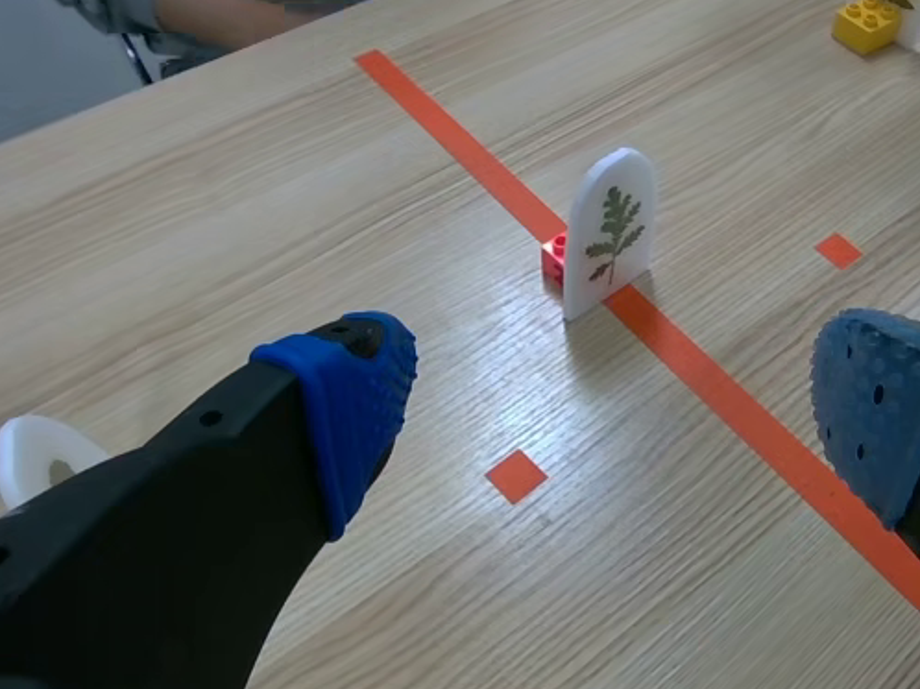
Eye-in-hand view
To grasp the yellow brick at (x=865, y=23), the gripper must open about 4 cm.
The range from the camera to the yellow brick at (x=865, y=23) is 50 cm.
